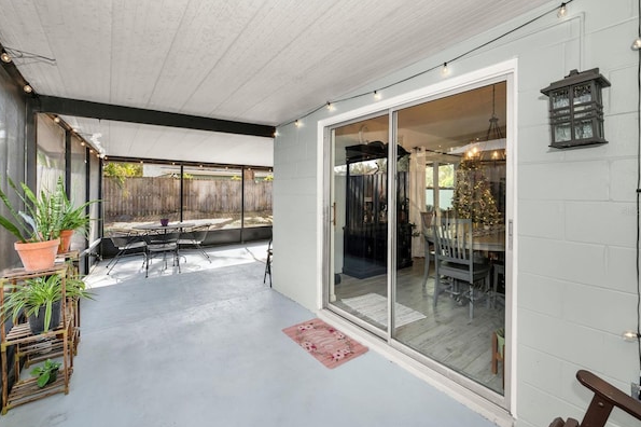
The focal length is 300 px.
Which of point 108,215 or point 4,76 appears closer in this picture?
point 4,76

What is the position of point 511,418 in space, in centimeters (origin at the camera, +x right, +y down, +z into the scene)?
(108, 116, 172)

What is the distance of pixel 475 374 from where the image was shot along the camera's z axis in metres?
2.13

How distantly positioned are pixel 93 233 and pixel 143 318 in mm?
3333

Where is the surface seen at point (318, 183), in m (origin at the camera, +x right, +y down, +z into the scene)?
(-0.03, -0.32, 3.26)

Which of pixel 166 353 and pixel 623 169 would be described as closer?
pixel 623 169

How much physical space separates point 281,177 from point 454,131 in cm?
235

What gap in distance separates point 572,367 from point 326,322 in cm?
201

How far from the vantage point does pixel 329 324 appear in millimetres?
3067

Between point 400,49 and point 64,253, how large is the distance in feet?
9.77

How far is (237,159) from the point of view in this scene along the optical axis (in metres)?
6.98

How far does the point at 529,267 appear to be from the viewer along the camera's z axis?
1653 millimetres

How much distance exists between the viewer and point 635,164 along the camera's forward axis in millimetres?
1308

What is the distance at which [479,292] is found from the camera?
11.1 ft

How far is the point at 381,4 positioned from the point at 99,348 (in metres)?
3.28

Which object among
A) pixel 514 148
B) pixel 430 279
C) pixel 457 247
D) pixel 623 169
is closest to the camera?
pixel 623 169

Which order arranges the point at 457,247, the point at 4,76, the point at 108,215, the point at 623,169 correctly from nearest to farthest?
the point at 623,169, the point at 4,76, the point at 457,247, the point at 108,215

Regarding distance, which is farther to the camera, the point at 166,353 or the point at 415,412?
the point at 166,353

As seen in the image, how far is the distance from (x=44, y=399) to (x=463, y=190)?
439cm

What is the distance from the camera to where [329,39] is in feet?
6.12

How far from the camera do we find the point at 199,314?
3273mm

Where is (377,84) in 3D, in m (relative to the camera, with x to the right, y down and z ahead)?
(0.49, -1.10, 2.56)

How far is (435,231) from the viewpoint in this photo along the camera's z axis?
11.0 feet
